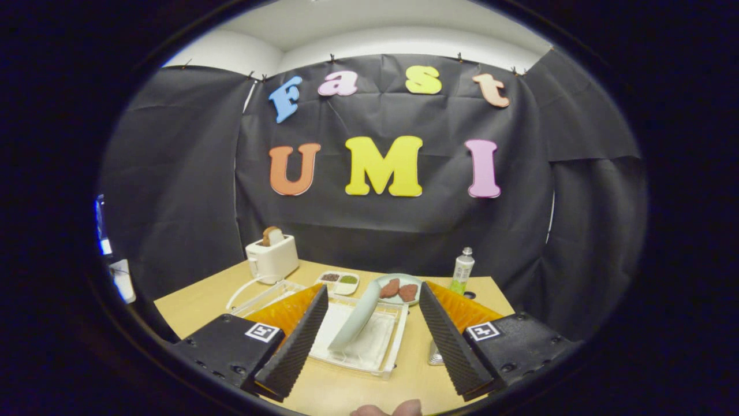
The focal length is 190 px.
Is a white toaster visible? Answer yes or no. yes
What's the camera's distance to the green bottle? 19.6 inches
